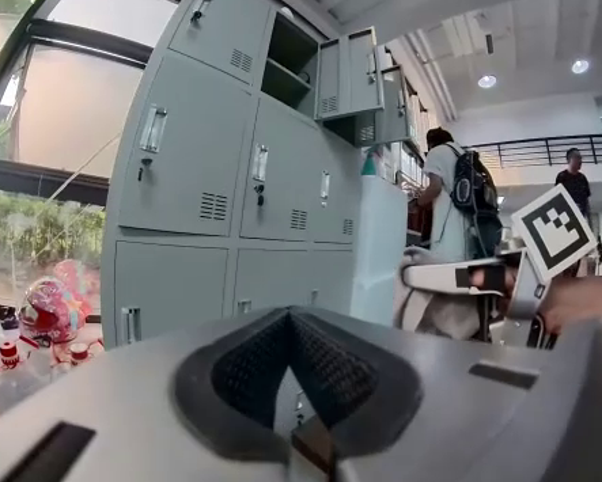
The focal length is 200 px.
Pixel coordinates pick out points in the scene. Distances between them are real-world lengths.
The spot at (178,277) and the spot at (280,87) sit about 79.9 cm from each other.
In this image, the depth of the spot at (283,126) is roughly 58.6 cm.
Along the camera's viewing axis, the spot at (280,87) is 69.9 cm out.
The spot at (105,163) has a depth from the camera of 74.7 cm.
The spot at (208,166) appears at a camera distance of 44.2 cm.
